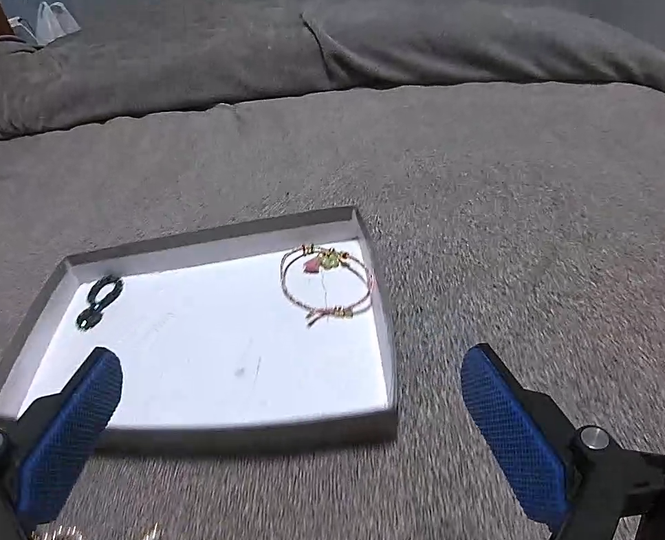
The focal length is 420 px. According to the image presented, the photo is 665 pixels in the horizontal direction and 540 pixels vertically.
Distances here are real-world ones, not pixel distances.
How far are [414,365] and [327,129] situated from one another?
15.29 inches

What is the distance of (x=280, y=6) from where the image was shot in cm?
95.8

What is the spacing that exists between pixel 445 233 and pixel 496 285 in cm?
7.6

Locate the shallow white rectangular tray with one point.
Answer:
(197, 424)

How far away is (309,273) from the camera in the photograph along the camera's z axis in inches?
13.42

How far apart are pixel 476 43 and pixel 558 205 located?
39.6cm

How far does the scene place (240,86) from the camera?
2.230ft

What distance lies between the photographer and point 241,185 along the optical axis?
47.3 centimetres

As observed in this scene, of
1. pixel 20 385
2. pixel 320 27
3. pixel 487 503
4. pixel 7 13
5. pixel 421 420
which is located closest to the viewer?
pixel 487 503

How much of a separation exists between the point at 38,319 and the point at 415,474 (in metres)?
0.330

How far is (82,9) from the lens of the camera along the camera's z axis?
69.58 inches

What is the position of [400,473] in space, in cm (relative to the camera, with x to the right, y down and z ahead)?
(3.9, 11.1, 21.1)

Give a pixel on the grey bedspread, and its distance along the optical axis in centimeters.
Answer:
(533, 232), 34.4 centimeters

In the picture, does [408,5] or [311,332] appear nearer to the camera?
[311,332]

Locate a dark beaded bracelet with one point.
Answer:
(100, 302)

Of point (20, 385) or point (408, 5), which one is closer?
point (20, 385)

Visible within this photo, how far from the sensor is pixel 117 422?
25.4 centimetres

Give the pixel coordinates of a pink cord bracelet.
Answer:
(327,284)

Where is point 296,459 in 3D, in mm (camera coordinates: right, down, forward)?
(-18, 109, 225)

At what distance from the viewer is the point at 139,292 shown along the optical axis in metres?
0.357

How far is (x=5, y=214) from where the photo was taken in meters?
0.514
